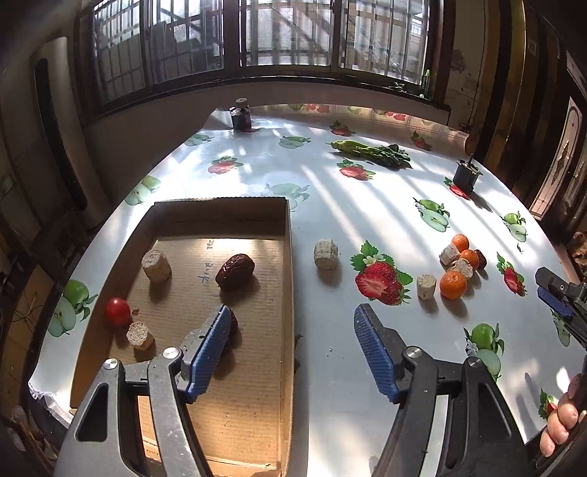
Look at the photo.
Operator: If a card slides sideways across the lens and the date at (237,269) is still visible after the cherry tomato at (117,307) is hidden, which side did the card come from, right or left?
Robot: left
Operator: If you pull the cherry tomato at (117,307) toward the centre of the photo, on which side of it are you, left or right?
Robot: right
